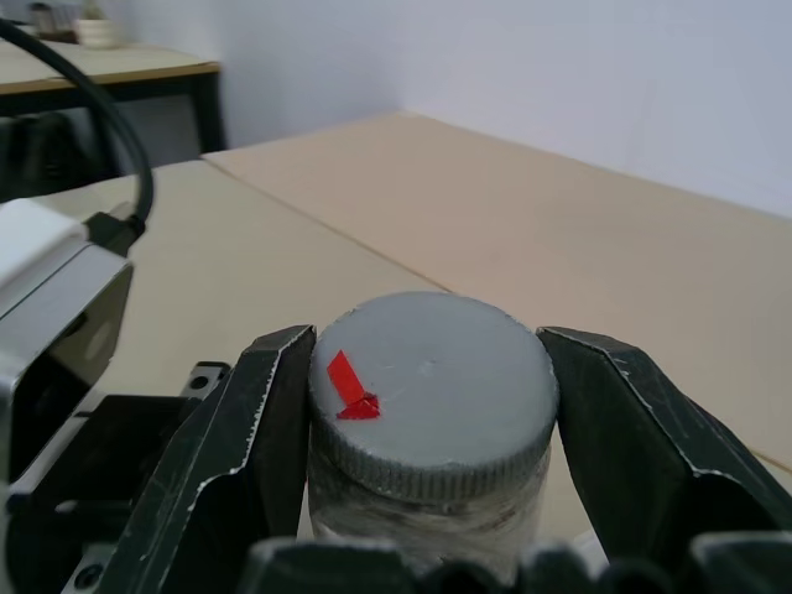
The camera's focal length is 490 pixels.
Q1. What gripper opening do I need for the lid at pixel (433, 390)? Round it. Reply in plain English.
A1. In reality, the lid at pixel (433, 390) is 0.04 meters wide.

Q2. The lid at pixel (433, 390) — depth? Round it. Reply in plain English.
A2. Seen from the camera, the lid at pixel (433, 390) lies at a depth of 0.08 meters.

